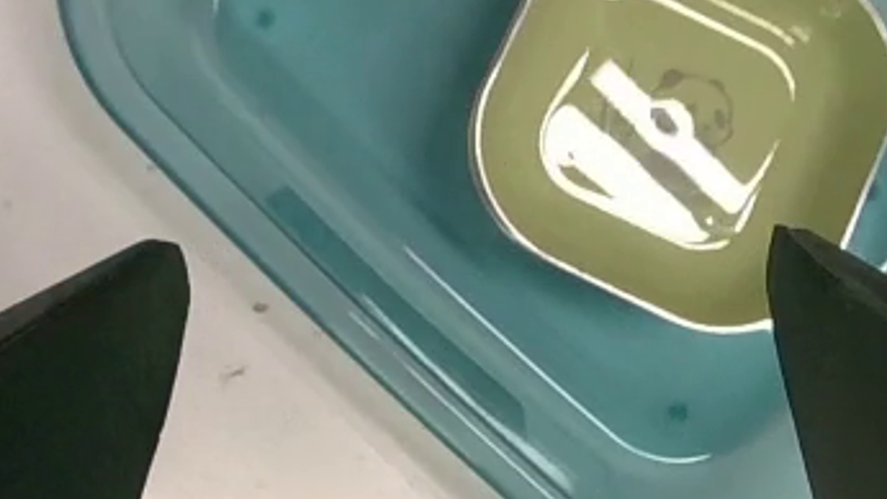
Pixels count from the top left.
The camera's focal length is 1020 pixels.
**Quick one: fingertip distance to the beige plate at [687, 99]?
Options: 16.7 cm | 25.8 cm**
25.8 cm

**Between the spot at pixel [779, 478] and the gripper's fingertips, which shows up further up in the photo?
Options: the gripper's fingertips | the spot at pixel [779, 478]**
the gripper's fingertips

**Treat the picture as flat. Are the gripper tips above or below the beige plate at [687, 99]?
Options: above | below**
below

